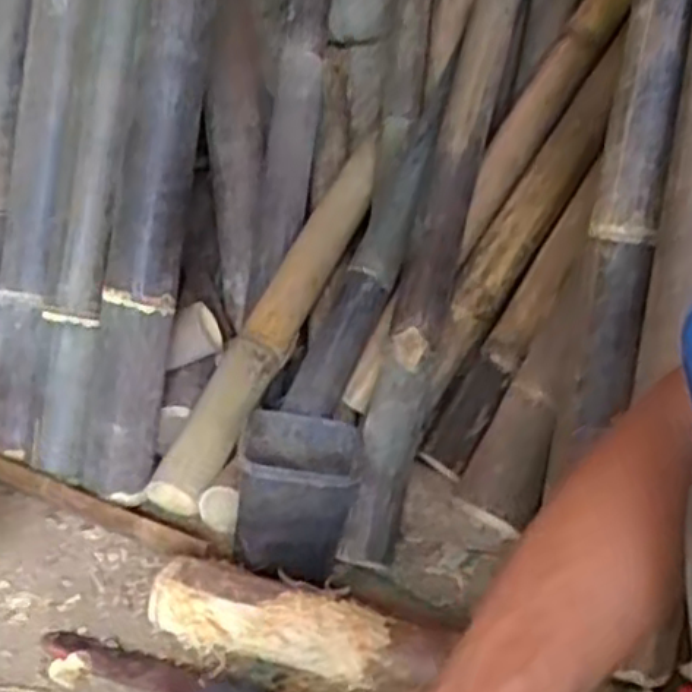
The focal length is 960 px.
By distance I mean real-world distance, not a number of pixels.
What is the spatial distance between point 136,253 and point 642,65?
0.486 meters

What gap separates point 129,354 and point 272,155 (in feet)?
1.114

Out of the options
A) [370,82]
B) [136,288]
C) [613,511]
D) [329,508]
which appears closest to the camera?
[613,511]

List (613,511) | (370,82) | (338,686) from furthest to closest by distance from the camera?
1. (370,82)
2. (338,686)
3. (613,511)

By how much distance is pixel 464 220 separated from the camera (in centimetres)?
100.2

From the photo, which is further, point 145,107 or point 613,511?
point 145,107

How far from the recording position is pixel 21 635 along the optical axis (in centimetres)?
79.5

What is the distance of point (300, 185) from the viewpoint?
118.7cm

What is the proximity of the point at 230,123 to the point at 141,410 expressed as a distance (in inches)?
19.29

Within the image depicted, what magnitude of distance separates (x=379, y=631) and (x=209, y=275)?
72.8 cm

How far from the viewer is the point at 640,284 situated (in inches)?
31.05

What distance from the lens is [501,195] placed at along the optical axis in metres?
1.021

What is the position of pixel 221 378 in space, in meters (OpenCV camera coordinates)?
(-0.130, 0.034, 1.001)

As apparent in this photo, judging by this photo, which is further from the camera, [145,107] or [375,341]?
[375,341]

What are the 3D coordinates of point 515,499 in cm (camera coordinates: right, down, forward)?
(15.1, 13.6, 85.6)

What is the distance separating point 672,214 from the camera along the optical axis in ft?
2.467

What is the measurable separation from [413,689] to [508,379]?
343 mm

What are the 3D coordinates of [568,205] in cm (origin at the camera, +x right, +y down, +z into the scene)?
(23.4, -14.8, 101.4)

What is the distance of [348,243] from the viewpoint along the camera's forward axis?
3.767 ft

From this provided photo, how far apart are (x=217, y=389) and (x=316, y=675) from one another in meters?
0.340

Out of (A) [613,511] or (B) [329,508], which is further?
(B) [329,508]

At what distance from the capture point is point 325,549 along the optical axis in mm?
864

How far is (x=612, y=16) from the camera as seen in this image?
1.031m
